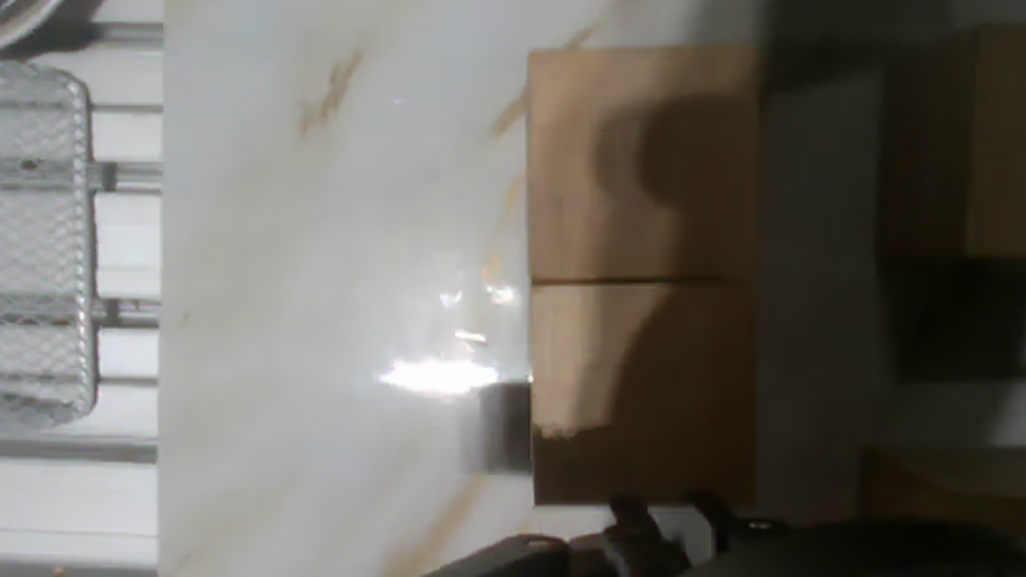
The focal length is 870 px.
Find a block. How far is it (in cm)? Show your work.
Position in the image: (998, 127)
Edges: (998, 25), (998, 256)
Size in the image = 256 - 25 = 231 px
Physical size ≈ 5.5 cm
Distance from the camera = focal length × physical size / size in the image = 870 × 5.5 / 231 = 20.7 cm
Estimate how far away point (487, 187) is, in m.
0.273
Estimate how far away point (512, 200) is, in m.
0.273
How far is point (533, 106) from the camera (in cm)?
21.6
